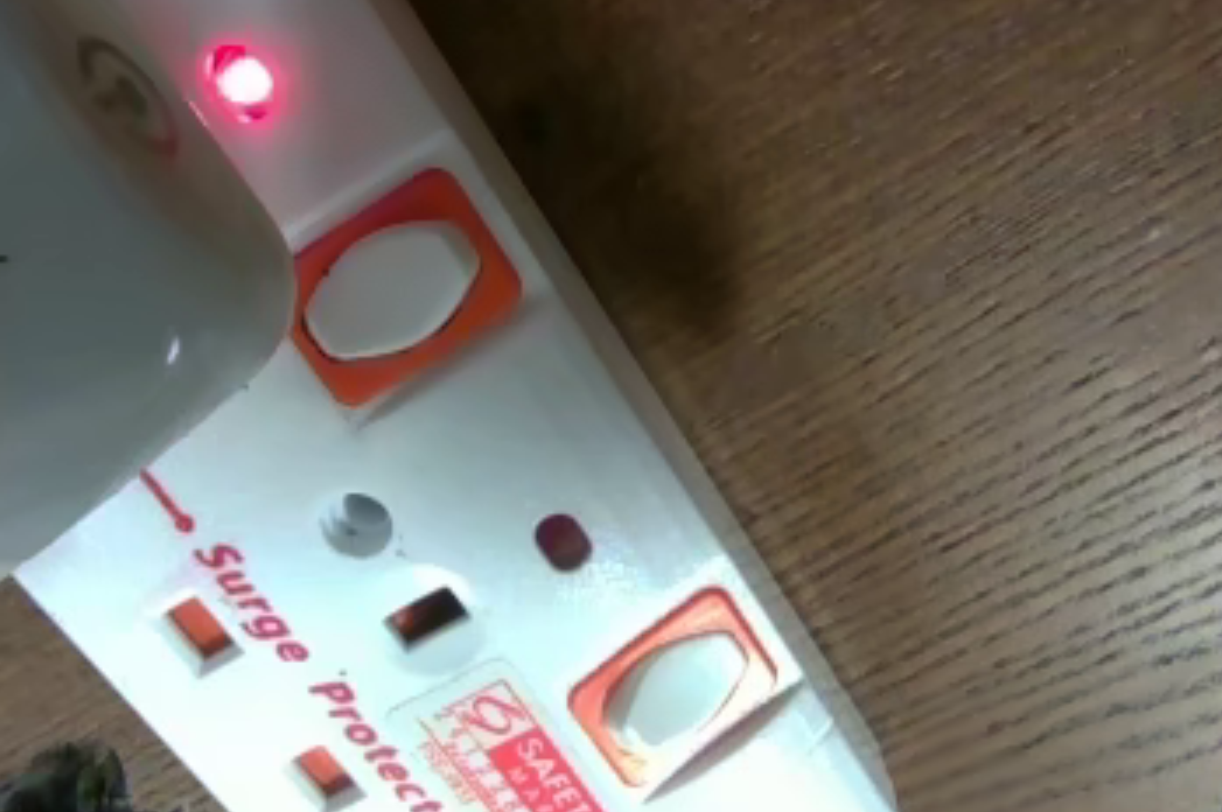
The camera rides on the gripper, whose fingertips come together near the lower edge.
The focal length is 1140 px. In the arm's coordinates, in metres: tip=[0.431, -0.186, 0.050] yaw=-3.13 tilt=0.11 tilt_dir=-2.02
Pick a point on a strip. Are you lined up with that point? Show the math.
Strip: pixel (519, 638)
Spot straight below the gripper: (668, 615)
Error right in the picture ≈ -0.016 m
Error up in the picture ≈ -0.002 m
Picture right, in the arm's axes = (cos(yaw), sin(yaw)) = (cos(-3.13), sin(-3.13)) = (-1.000, -0.012)
Picture up, in the arm's axes = (-sin(yaw), cos(yaw)) = (0.012, -1.000)
Move = error right * picture right + error up * picture up = -0.016 * (-1.000, -0.012) + (-0.002) * (0.012, -1.000) = (0.016, 0.002) m
Goal = tip + move = (0.431, -0.186) + (0.016, 0.002) = (0.447, -0.184) m
Length of the move = sqrt(0.016^2 + 0.002^2) = 0.016 m
Lined up (within 0.02 m)? 0.016 < 0.02, so yes
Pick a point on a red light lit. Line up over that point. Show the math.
Red light lit: pixel (232, 82)
Spot straight below the gripper: (668, 615)
Error right in the picture ≈ -0.040 m
Error up in the picture ≈ 0.056 m
Picture right, in the arm's axes = (cos(yaw), sin(yaw)) = (cos(-3.13), sin(-3.13)) = (-1.000, -0.012)
Picture up, in the arm's axes = (-sin(yaw), cos(yaw)) = (0.012, -1.000)
Move = error right * picture right + error up * picture up = -0.040 * (-1.000, -0.012) + 0.056 * (0.012, -1.000) = (0.041, -0.056) m
Goal = tip + move = (0.431, -0.186) + (0.041, -0.056) = (0.472, -0.242) m
Length of the move = sqrt(0.041^2 + (-0.056)^2) = 0.069 m
Lined up before the move (within 0.02 m)? 0.069 >= 0.02, so no
